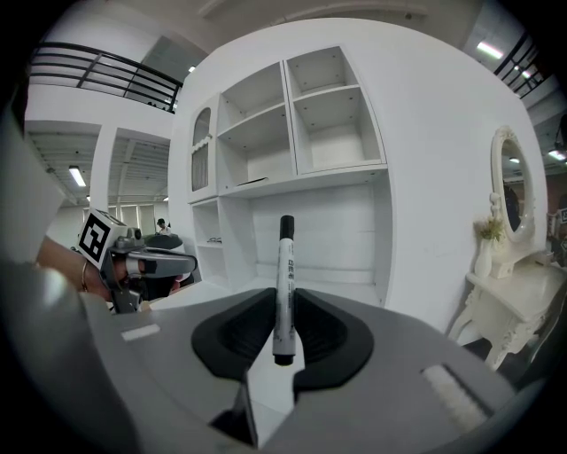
estimated 3D distance, pixel (344,115) to pixel (324,221) (centimeters) ... 52.0
camera depth of pixel (340,140) (centimeters) ... 57.4
pixel (191,157) observed depth (centimeters) ... 66.8
